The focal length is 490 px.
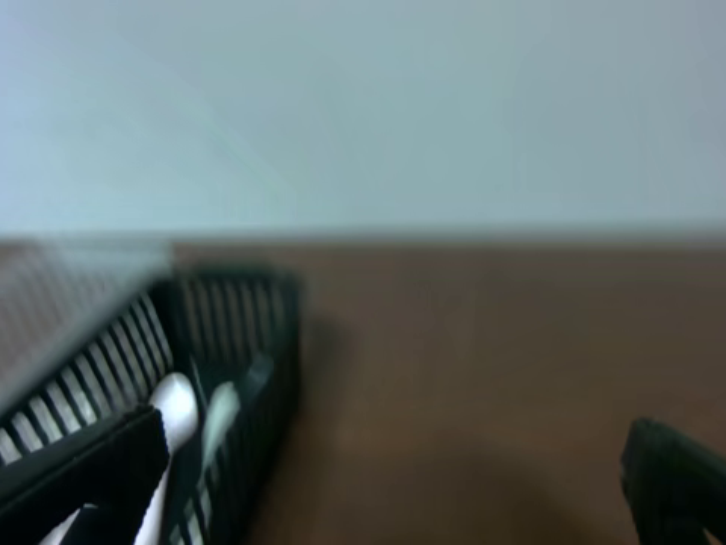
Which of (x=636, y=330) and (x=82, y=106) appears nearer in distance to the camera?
(x=636, y=330)

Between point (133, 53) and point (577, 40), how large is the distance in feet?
1.62

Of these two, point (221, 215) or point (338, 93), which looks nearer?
point (338, 93)

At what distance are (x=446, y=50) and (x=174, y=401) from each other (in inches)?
17.49

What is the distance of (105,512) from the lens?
0.09m

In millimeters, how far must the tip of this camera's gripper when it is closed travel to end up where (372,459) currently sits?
244

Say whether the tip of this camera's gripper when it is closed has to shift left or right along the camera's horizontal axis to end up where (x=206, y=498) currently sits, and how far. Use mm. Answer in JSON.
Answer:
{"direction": "left", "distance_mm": 77}

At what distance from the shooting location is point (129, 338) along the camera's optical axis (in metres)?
0.35

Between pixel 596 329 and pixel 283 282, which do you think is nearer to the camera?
pixel 283 282

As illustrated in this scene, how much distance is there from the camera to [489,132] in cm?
57.3

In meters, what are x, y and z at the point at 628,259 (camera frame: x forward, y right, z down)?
(0.544, 0.305, -0.015)

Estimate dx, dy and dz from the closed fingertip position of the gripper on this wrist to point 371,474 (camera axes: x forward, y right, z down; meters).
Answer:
(0.216, 0.000, 0.094)

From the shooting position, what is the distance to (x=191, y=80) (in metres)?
0.57

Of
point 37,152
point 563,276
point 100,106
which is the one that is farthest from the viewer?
point 37,152

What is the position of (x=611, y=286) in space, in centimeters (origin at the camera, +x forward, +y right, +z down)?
(49.3, 25.8, 1.5)

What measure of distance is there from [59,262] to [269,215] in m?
0.26

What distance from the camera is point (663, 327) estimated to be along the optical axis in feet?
1.40

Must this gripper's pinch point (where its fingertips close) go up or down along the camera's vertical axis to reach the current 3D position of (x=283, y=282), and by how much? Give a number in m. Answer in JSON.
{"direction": "up", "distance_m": 0.027}

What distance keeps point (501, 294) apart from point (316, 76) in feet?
1.05

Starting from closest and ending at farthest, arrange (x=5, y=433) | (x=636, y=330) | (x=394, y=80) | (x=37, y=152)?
(x=5, y=433), (x=636, y=330), (x=394, y=80), (x=37, y=152)

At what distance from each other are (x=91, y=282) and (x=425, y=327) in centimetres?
29.5

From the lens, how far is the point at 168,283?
14.97 inches

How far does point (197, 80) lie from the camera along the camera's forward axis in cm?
56.8

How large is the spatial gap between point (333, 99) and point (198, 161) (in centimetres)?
18.4

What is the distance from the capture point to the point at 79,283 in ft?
1.43

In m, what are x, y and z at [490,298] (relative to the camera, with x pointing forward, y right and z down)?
(0.486, 0.129, 0.026)

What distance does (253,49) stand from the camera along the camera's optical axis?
0.55 m
